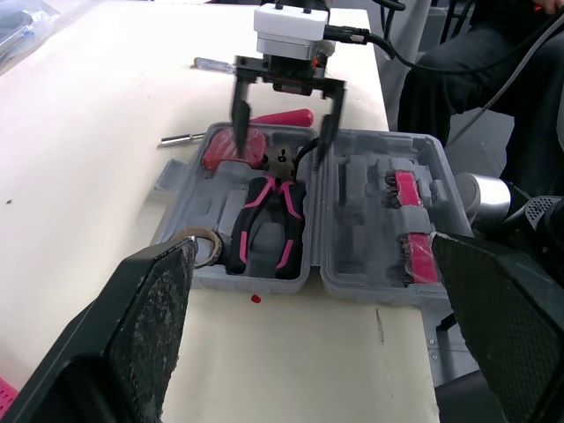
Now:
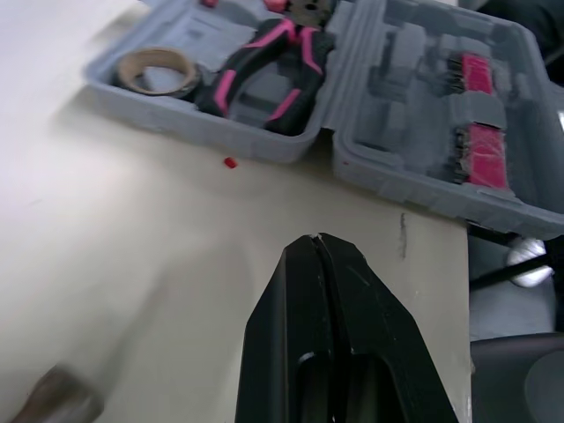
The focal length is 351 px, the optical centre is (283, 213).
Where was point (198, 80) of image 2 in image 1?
[221, 245]
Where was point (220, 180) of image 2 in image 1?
[254, 316]
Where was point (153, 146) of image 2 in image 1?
[204, 301]
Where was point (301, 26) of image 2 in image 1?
[279, 179]
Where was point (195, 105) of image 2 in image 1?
[225, 266]
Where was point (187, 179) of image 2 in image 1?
[232, 320]
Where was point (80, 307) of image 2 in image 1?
out of view
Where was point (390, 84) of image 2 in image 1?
[350, 208]
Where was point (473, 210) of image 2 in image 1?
[419, 299]
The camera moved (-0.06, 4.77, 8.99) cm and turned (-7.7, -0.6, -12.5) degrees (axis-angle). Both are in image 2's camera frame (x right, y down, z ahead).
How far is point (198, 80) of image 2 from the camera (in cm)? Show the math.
Same point in image 1: (221, 245)
Lens distortion: small
Without the rotation = (221, 245) rotated by (7.7, 0.6, 12.5) degrees = (224, 184)
Disparity in y = 184 - 80 = 104 px
Pixels from centre = 184 - 213 = -29 px
Depth = (focal length * move down - pixels from centre * move ahead) / disparity = (351 * 4.77 - (-29) * 8.99) / 104 = (1674.27 - (-260.71)) / 104 = 1934.98 / 104 = 18.6 cm
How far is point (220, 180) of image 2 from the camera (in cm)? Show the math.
Same point in image 1: (254, 316)
Lens distortion: small
Without the rotation = (254, 316) rotated by (7.7, 0.6, 12.5) degrees = (243, 259)
Disparity in y = 259 - 180 = 79 px
Pixels from centre = 259 - 213 = 46 px
Depth = (focal length * move down - pixels from centre * move ahead) / disparity = (351 * 4.77 - 46 * 8.99) / 79 = (1674.27 - 413.54) / 79 = 1260.73 / 79 = 16.0 cm
